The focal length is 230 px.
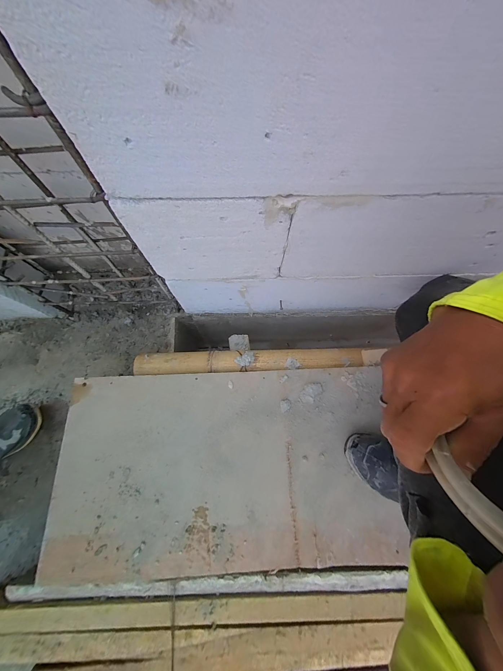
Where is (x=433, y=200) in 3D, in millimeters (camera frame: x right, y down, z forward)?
(239, -179, 308)

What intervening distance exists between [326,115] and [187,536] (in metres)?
0.673

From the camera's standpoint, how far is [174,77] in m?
0.181

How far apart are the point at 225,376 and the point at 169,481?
0.787 ft

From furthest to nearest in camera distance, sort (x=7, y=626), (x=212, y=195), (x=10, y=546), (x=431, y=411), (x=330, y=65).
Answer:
(x=10, y=546) > (x=7, y=626) > (x=212, y=195) > (x=330, y=65) > (x=431, y=411)

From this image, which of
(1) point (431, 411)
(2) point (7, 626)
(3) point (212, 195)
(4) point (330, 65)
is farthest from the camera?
(2) point (7, 626)

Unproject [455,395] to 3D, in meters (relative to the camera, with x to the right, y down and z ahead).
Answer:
(0.125, 0.037, 0.146)

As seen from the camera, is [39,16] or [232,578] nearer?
[39,16]

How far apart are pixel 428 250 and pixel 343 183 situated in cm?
25.6

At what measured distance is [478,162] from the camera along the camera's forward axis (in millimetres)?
259

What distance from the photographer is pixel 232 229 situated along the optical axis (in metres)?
0.345

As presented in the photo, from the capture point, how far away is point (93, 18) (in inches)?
5.96

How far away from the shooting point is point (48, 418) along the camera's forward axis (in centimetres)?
60.2

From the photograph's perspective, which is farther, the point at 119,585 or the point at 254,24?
the point at 119,585

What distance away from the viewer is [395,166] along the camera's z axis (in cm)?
26.2

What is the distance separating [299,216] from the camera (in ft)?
1.070

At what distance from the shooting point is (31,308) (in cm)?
59.1

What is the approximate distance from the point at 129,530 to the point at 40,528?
0.822ft

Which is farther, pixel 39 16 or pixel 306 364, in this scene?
pixel 306 364

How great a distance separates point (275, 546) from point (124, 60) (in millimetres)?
711

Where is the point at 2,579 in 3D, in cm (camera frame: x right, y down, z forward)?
(-52.3, 51.0, 49.8)

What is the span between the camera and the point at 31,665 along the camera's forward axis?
413 millimetres

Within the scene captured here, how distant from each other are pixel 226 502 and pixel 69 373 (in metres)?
0.529
